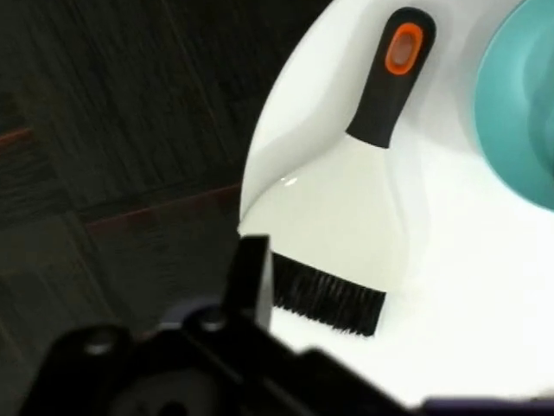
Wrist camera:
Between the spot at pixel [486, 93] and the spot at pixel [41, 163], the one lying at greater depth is the spot at pixel [41, 163].
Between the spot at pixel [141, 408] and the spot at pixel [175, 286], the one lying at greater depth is the spot at pixel [175, 286].
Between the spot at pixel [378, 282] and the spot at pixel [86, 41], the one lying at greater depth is the spot at pixel [86, 41].
